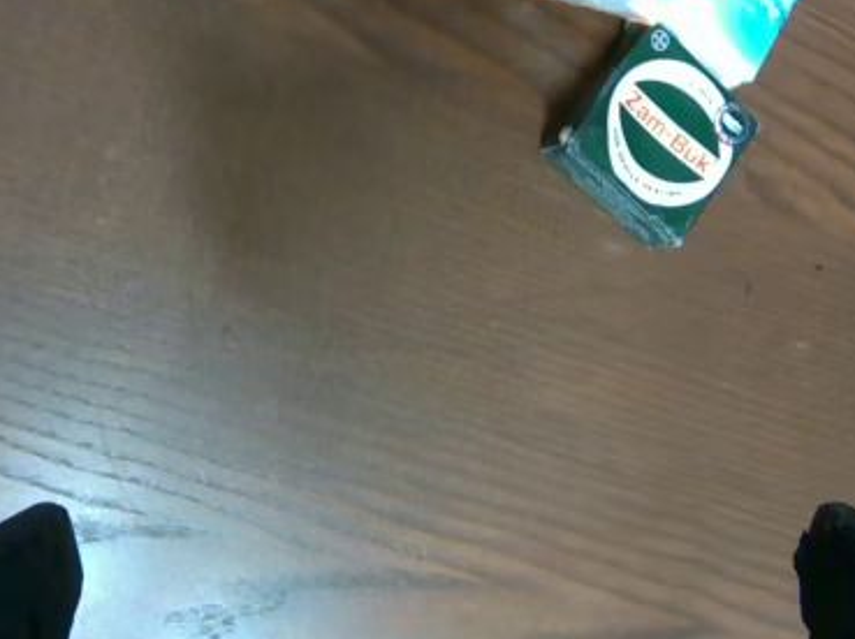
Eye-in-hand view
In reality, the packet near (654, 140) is 6.2 centimetres wide.
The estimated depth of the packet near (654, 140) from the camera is 28.5 centimetres.
